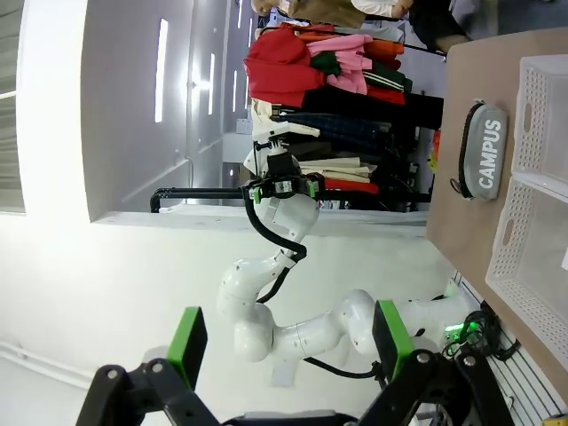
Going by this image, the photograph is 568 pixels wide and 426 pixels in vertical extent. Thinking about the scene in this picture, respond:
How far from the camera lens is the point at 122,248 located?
74.59 inches

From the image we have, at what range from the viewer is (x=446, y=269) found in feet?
6.621

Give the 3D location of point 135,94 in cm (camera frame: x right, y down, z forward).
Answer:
(-125.5, -104.3, 234.6)

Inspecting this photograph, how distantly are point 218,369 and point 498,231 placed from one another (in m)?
2.214

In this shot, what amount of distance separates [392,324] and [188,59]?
13.667 feet

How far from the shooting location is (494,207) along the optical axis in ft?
2.003

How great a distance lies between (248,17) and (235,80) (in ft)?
5.011

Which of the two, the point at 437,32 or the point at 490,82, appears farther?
the point at 437,32

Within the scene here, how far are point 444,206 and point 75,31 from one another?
2.140 meters

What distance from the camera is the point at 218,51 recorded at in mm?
4998

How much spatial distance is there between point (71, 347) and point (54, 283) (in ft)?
2.053

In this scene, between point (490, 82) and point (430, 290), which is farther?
point (430, 290)

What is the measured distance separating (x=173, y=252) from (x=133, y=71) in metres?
1.557

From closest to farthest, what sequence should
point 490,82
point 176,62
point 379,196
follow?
point 490,82 → point 379,196 → point 176,62

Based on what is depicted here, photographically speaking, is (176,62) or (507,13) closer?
(507,13)

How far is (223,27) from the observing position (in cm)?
506.1

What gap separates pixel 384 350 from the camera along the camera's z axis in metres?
0.115

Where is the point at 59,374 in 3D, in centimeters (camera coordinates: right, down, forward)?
(-201.3, 138.5, 211.7)

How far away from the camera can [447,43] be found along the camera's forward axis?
140.1 centimetres

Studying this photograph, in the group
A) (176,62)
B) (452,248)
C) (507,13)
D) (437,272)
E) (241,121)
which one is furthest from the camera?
(241,121)

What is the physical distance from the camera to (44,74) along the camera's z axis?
1481mm

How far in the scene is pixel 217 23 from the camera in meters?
4.668

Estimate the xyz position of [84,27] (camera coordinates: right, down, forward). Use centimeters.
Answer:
(-123.6, -117.8, 144.5)
